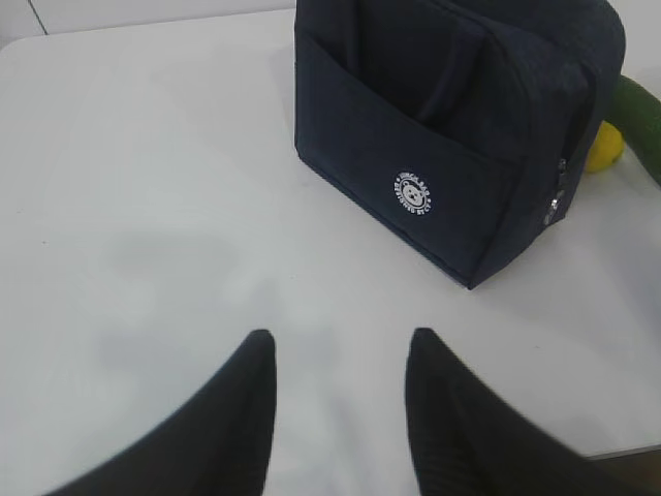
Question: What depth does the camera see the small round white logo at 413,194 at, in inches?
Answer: The camera is 14.6 inches from the small round white logo at 413,194.

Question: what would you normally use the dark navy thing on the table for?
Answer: it's a bag, normally used for carrying things like a packed lunch.

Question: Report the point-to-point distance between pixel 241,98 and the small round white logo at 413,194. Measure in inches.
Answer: Straight line: 11.3 inches.

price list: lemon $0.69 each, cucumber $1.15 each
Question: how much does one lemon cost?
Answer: one lemon costs $0.69.

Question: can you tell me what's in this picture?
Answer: a dark navy bag with a white bear logo sits on a white table, with something yellow and something green partly hidden behind it and two dark gripper fingers in the foreground.

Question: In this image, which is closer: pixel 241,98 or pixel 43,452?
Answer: Closer: pixel 43,452

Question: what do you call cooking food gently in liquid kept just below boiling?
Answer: simmering

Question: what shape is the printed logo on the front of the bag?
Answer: round

